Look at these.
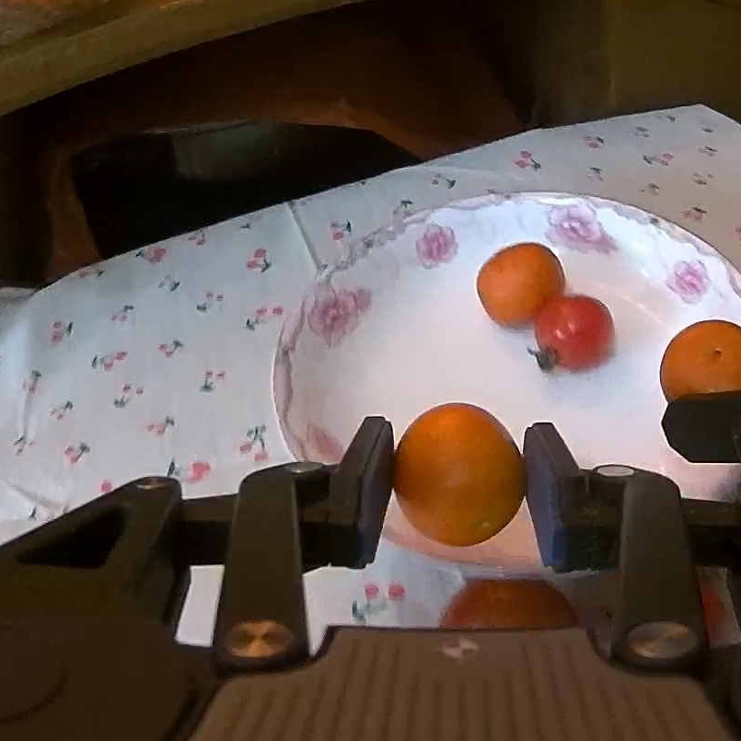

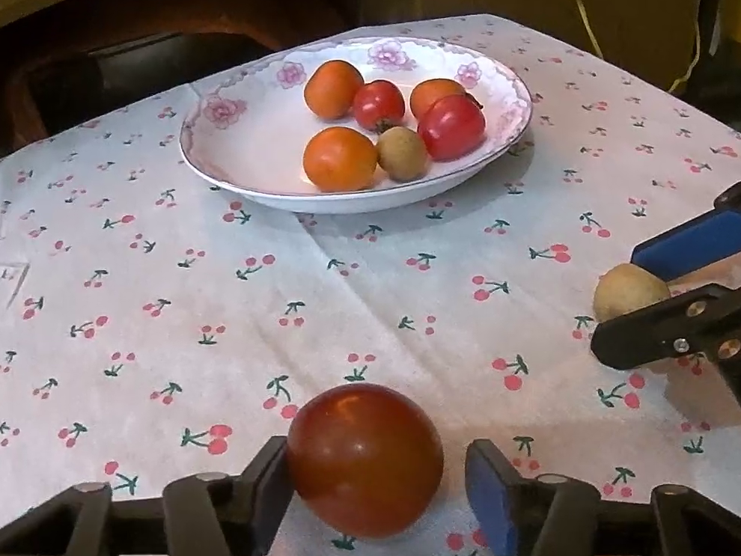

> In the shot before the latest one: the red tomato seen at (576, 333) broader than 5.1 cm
nope
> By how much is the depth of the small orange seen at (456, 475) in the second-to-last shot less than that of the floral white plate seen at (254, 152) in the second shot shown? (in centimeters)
14.8 cm
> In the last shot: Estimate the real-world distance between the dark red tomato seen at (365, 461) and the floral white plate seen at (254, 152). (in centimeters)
21.1 cm
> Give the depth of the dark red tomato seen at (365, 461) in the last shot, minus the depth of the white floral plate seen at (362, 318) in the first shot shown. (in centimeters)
-15.3 cm
